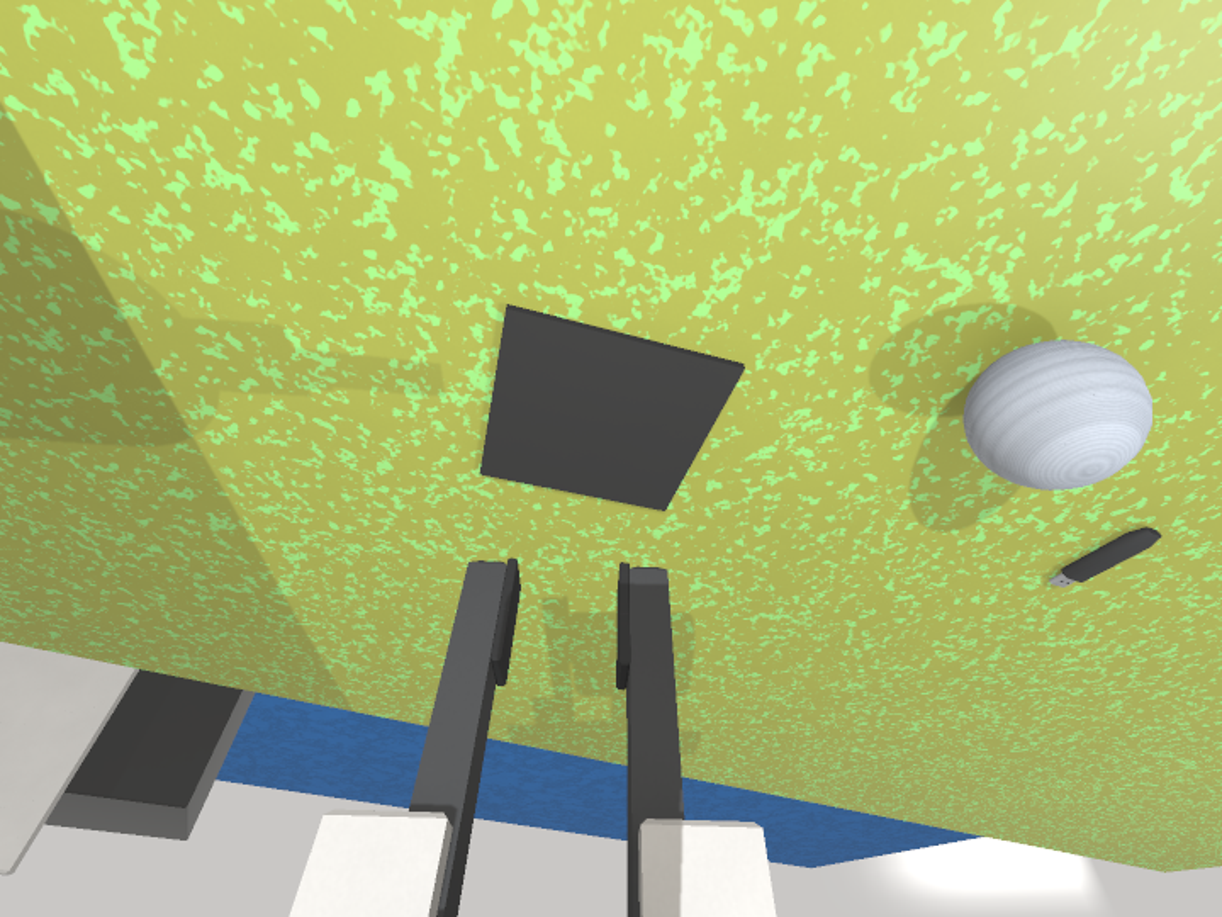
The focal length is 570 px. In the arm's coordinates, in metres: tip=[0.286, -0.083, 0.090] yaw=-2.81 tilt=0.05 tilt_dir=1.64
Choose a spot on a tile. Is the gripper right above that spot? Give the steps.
Tile: at (599, 410)
Going straight down, the gripper lands at: (585, 396)
Gap right in the picture: about 0.004 m
Gap up in the picture: about -0.006 m
Picture right, in the arm's axes = (cos(yaw), sin(yaw)) = (cos(-2.81), sin(-2.81)) = (-0.946, -0.326)
Picture up, in the arm's axes = (-sin(yaw), cos(yaw)) = (0.326, -0.946)
Move = gap right * picture right + gap up * picture up = 0.004 * (-0.946, -0.326) + (-0.006) * (0.326, -0.946) = (-0.006, 0.004) m
Target = tip + move = (0.286, -0.083) + (-0.006, 0.004) = (0.280, -0.079) m
Distance to move = sqrt((-0.006)^2 + 0.004^2) = 0.007 m
Lined up (within 0.02 m)? 0.007 < 0.02, so yes
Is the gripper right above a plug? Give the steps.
Plug: at (1107, 556)
Going straight down, the gripper lands at: (585, 396)
Gap right in the picture: about 0.206 m
Gap up in the picture: about -0.067 m
Picture right, in the arm's axes = (cos(yaw), sin(yaw)) = (cos(-2.81), sin(-2.81)) = (-0.946, -0.326)
Picture up, in the arm's axes = (-sin(yaw), cos(yaw)) = (0.326, -0.946)
Move = gap right * picture right + gap up * picture up = 0.206 * (-0.946, -0.326) + (-0.067) * (0.326, -0.946) = (-0.217, -0.004) m
Target = tip + move = (0.286, -0.083) + (-0.217, -0.004) = (0.069, -0.087) m
Distance to move = sqrt((-0.217)^2 + (-0.004)^2) = 0.217 m
Lined up (within 0.02 m)? 0.217 >= 0.02, so no
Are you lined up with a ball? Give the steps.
Ball: at (1058, 415)
Going straight down, the gripper lands at: (585, 396)
Gap right in the picture: about 0.115 m
Gap up in the picture: about 0.027 m, after correcting for the viewing angle (in raw pixels, the point is below the landing spot)
Picture right, in the arm's axes = (cos(yaw), sin(yaw)) = (cos(-2.81), sin(-2.81)) = (-0.946, -0.326)
Picture up, in the arm's axes = (-sin(yaw), cos(yaw)) = (0.326, -0.946)
Move = gap right * picture right + gap up * picture up = 0.115 * (-0.946, -0.326) + 0.027 * (0.326, -0.946) = (-0.100, -0.063) m
Target = tip + move = (0.286, -0.083) + (-0.100, -0.063) = (0.186, -0.146) m
Distance to move = sqrt((-0.100)^2 + (-0.063)^2) = 0.118 m
Lined up (within 0.02 m)? 0.118 >= 0.02, so no
